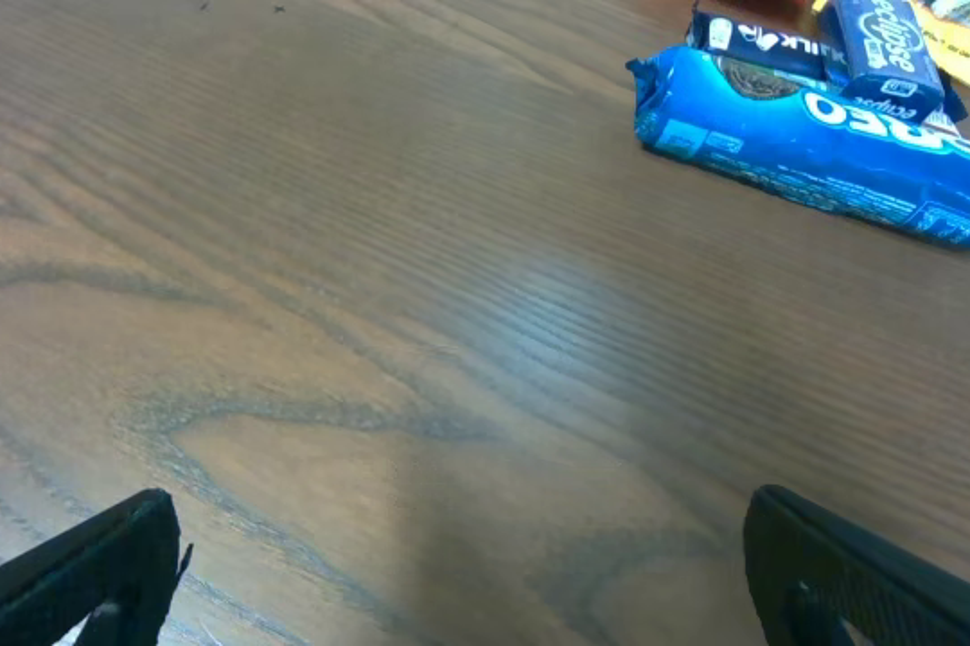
Where's the blue Oreo pack @ (859,164) relative to the claw, left or right?
Compared with the jaws, the blue Oreo pack @ (859,164) is off to the right.
In camera terms, does the TCP go up or down to point at the blue Oreo pack @ (859,164)?
Pointing the TCP at the blue Oreo pack @ (859,164) means moving it in the image up.
Is the blue Oreo pack @ (859,164) still farther away than 30 centimeters along the line the tool tip is pointing? (Y/N)
N
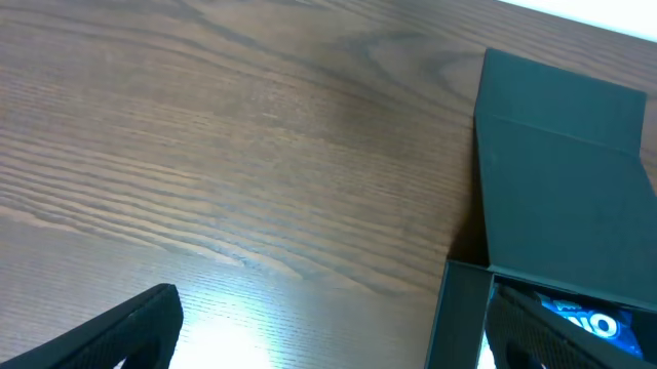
Where's the blue Oreo pack relative to the claw, left or right?
Compared with the jaws, the blue Oreo pack is off to the right.
In camera terms, does the TCP go up or down to point at the blue Oreo pack?
Pointing the TCP at the blue Oreo pack means moving it in the image down.
Is the blue Oreo pack still farther away than 8 centimeters along the line the tool tip is pointing? (Y/N)
Y
